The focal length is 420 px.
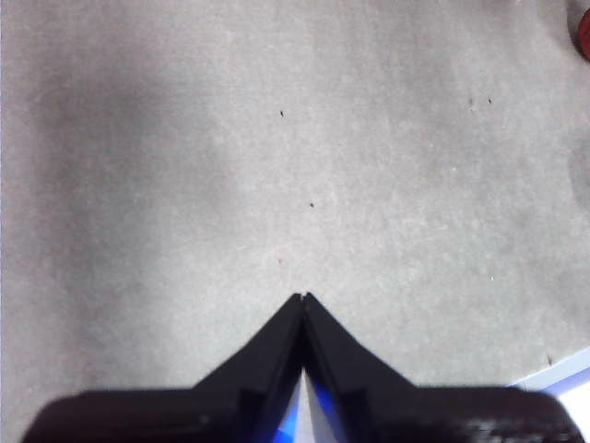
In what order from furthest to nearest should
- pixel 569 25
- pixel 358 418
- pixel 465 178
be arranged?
pixel 569 25 > pixel 465 178 > pixel 358 418

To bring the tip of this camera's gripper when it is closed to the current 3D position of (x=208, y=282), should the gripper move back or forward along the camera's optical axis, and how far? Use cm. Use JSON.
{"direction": "forward", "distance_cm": 15.9}

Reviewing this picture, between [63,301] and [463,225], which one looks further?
[463,225]

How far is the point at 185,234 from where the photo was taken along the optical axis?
0.281 metres

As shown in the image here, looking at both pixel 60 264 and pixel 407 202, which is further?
pixel 407 202

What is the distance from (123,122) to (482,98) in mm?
318

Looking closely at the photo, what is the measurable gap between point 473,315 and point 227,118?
0.262 m

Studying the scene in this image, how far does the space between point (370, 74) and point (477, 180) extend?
0.138m

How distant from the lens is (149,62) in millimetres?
288

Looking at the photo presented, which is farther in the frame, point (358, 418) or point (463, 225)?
point (463, 225)

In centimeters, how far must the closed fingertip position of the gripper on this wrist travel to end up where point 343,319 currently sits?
20.0

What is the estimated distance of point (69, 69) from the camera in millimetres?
268

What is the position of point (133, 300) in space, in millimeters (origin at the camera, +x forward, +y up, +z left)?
(263, -49, 106)

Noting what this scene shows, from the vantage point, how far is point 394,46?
1.207 feet

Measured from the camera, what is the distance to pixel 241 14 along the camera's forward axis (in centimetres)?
31.7

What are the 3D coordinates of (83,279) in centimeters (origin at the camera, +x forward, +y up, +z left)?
(25.5, -3.5, 13.2)

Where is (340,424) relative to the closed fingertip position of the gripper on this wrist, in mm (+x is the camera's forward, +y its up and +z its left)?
(-51, -5, -6)

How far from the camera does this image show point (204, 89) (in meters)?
0.300

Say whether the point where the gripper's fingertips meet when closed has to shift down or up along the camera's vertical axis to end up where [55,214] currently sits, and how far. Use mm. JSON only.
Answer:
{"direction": "up", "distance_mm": 34}

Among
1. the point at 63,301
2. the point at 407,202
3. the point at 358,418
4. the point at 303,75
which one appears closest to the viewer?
the point at 358,418

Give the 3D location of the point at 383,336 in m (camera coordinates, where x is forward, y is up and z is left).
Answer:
(0.328, -0.089, -0.064)

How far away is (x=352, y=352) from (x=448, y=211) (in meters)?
0.303

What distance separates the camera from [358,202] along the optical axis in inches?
13.18

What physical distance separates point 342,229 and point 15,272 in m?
0.215

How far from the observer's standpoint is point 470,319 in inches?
14.24

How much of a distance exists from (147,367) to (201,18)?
9.57 inches

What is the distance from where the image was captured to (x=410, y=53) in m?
0.374
